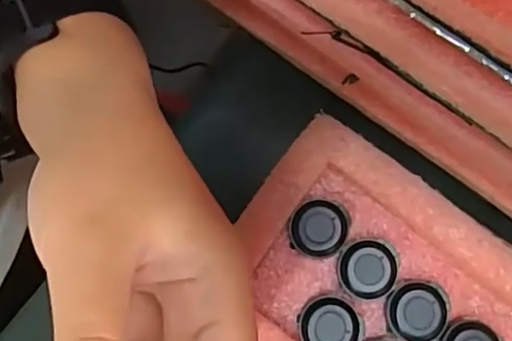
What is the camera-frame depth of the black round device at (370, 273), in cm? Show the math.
Edge pixels: (336, 268), (397, 268)
Actual size across the view ≈ 3.0 cm
Size in the image = 397 - 336 = 61 px
Focal length ≈ 570 px
Distance = focal length · actual size / size in the image = 570 · 3.0 / 61 = 28.0 cm
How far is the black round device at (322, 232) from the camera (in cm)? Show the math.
Edge pixels: (288, 228), (348, 228)
Actual size across the view ≈ 3.1 cm
Size in the image = 348 - 288 = 60 px
Distance = focal length · actual size / size in the image = 570 · 3.1 / 60 = 29.4 cm
